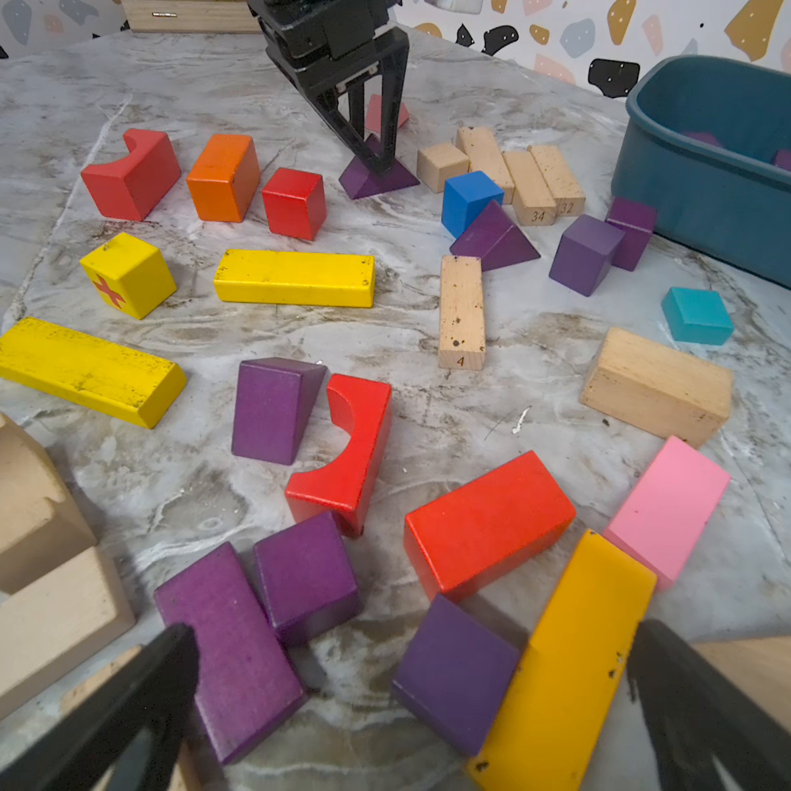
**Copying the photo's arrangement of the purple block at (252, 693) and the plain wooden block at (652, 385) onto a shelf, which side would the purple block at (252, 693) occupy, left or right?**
left

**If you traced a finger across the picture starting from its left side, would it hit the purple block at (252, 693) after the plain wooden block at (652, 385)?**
no

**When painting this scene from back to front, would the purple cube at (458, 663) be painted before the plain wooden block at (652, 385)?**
no

